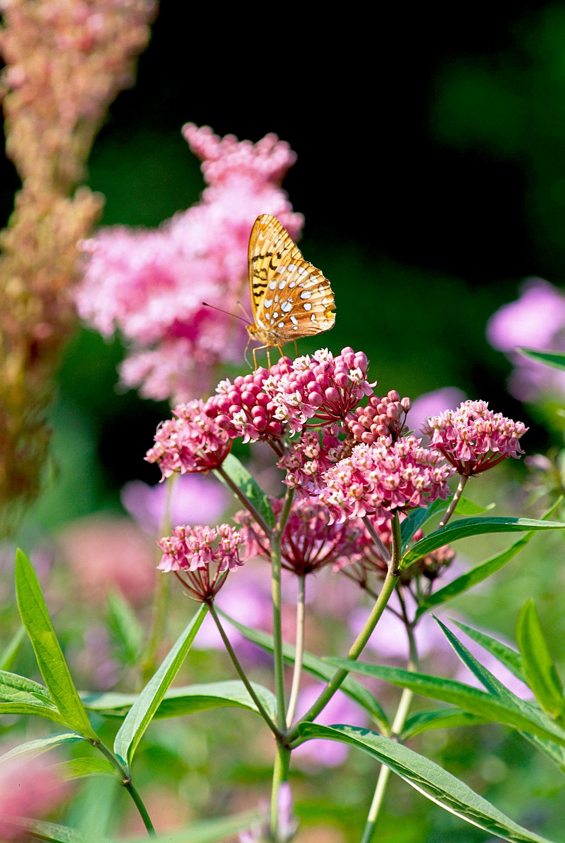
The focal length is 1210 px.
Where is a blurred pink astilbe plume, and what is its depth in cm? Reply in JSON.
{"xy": [188, 270], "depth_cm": 63.3}
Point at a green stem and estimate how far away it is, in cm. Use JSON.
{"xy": [278, 608], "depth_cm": 38.0}
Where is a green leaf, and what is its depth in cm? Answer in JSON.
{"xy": [185, 700], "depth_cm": 39.8}
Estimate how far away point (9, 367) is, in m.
0.654
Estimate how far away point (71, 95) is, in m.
0.689
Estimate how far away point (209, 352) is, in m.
0.637
